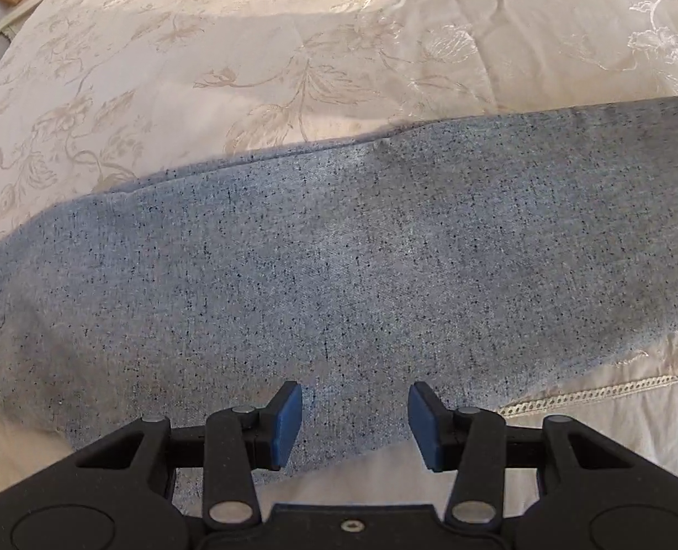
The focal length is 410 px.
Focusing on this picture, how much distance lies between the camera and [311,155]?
28.7cm

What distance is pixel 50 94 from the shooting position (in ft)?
1.410

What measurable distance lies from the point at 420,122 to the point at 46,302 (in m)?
0.333

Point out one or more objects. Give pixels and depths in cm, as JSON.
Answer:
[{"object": "bedspread", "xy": [239, 46], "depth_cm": 36.6}]

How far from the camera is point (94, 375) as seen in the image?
24.6 centimetres

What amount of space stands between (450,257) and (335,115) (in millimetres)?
151

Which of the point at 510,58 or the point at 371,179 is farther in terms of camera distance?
the point at 510,58

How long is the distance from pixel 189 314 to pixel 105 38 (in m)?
0.497

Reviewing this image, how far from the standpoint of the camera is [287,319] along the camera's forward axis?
239mm

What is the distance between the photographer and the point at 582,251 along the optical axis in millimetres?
226

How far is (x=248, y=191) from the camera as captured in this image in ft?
0.928

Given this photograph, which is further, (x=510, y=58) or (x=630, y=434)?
(x=510, y=58)

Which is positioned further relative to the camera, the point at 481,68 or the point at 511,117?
the point at 481,68

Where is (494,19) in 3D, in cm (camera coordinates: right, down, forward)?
(15.3, -25.8, 32.5)

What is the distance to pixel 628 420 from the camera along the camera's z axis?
194 millimetres

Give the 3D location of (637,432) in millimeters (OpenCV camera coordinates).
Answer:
(189, 98, 190)

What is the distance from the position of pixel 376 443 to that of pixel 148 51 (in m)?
0.491

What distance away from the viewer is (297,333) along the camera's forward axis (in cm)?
23.4
